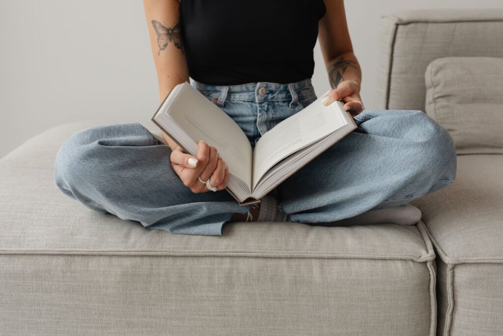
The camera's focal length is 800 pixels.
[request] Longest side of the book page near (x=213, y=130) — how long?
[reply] 0.22 m
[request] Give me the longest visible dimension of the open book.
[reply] 0.36 m
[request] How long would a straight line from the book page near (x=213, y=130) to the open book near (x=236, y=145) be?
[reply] 0.06 m
